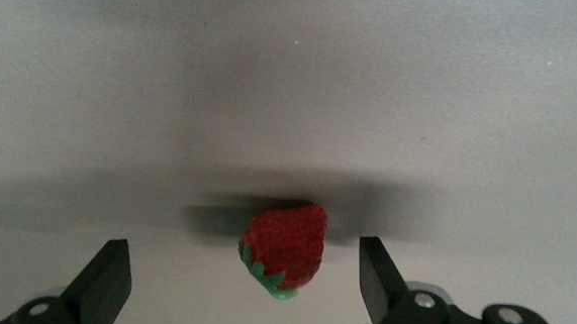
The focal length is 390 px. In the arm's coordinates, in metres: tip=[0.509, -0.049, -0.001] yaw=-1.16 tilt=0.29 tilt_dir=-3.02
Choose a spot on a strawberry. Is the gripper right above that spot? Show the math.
Strawberry: at (281, 244)
Going straight down, the gripper lands at: (247, 239)
Offset right in the image ≈ 0.016 m
Offset up in the image ≈ 0.016 m
Image right, in the arm's axes = (cos(yaw), sin(yaw)) = (cos(-1.16), sin(-1.16)) = (0.399, -0.917)
Image up, in the arm's axes = (-sin(yaw), cos(yaw)) = (0.917, 0.399)
Move = offset right * image right + offset up * image up = 0.016 * (0.399, -0.917) + 0.016 * (0.917, 0.399) = (0.021, -0.008) m
New position = tip + move = (0.509, -0.049) + (0.021, -0.008) = (0.530, -0.057) m
Distance to move = sqrt(0.021^2 + (-0.008)^2) = 0.022 m
Lined up (within 0.02 m)? 0.022 >= 0.02, so no
